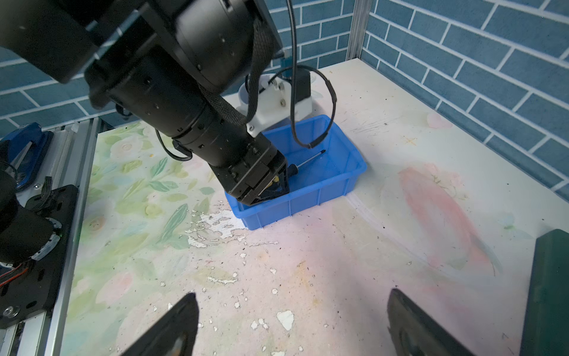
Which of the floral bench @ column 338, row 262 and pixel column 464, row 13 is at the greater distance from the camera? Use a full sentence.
Between the floral bench @ column 338, row 262 and pixel column 464, row 13, the more distant from the lens is pixel column 464, row 13.
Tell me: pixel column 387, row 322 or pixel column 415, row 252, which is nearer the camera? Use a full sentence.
Looking at pixel column 387, row 322 and pixel column 415, row 252, the camera sits closer to pixel column 387, row 322.
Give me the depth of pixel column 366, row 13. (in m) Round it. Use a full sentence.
Relative to the camera, pixel column 366, row 13 sits at a depth of 0.56 meters.
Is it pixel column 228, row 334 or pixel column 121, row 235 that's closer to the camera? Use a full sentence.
Of pixel column 228, row 334 and pixel column 121, row 235, the camera is closer to pixel column 228, row 334.
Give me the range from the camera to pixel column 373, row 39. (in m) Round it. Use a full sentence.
Pixel column 373, row 39 appears at a camera distance of 0.57 meters.
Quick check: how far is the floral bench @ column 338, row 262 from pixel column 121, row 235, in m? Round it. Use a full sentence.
Measured point to point, the floral bench @ column 338, row 262 and pixel column 121, row 235 are 0.33 meters apart.
